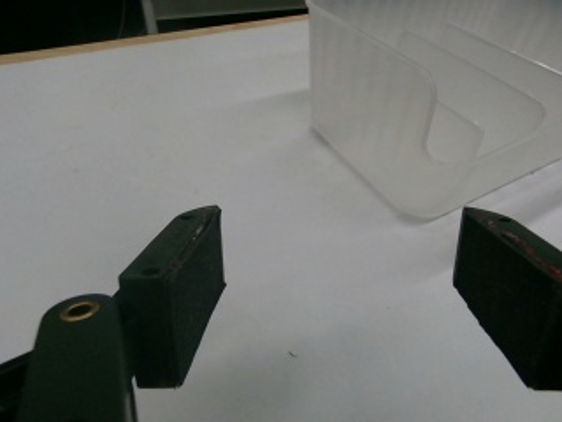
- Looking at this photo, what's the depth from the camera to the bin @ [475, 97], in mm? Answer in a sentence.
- In this image, the depth of the bin @ [475, 97] is roughly 252 millimeters.
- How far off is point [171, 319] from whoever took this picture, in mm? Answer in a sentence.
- Along the camera's viewing axis, point [171, 319] is 71 millimeters out.
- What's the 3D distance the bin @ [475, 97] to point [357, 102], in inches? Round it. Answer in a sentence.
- Measured point to point, the bin @ [475, 97] and point [357, 102] are 4 inches apart.
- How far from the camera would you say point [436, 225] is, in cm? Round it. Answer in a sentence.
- The camera is separated from point [436, 225] by 23 centimeters.
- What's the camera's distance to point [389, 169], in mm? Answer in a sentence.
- The camera sees point [389, 169] at a depth of 224 millimeters.
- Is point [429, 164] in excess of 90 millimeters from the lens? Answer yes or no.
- yes
